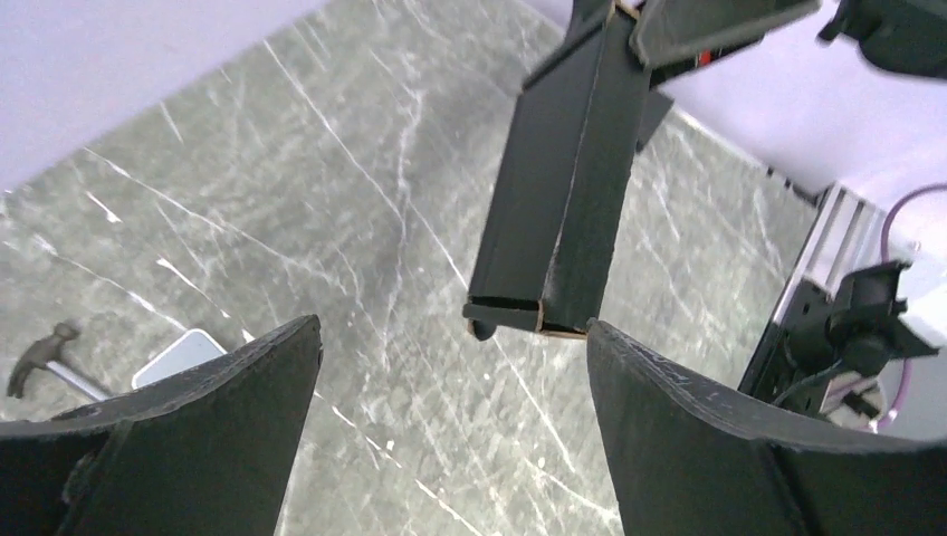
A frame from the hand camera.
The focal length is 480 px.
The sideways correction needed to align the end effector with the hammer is 35.9 centimetres left.
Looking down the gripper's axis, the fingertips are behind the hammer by 11.8 centimetres.
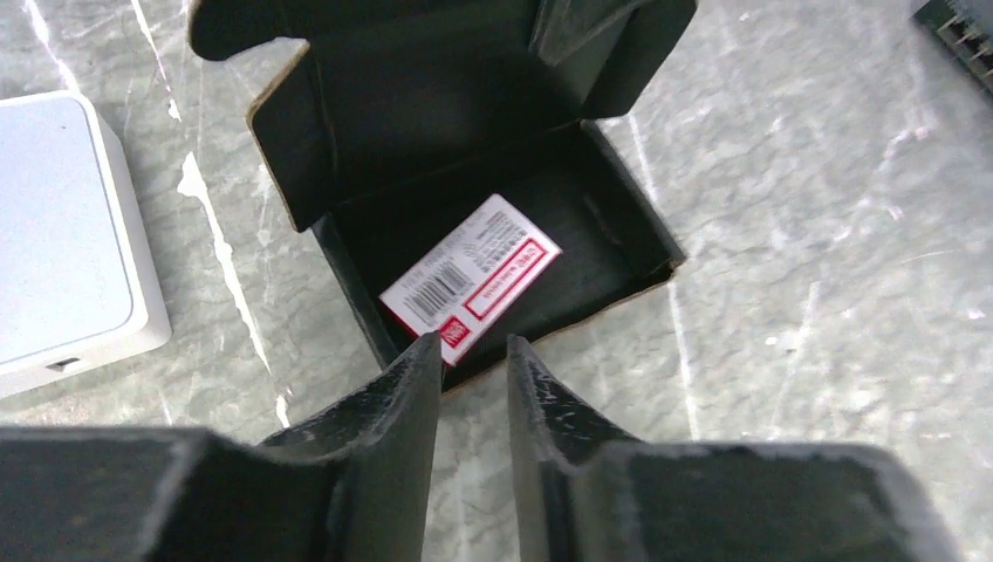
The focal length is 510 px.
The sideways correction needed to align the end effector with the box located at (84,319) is 12.9 centimetres left.
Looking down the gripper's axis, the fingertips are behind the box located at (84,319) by 1.3 centimetres.
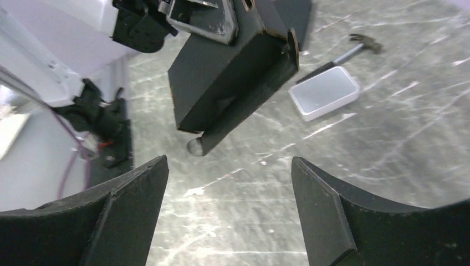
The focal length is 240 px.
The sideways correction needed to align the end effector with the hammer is 24.9 centimetres right.
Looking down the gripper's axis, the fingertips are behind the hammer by 33.9 centimetres.
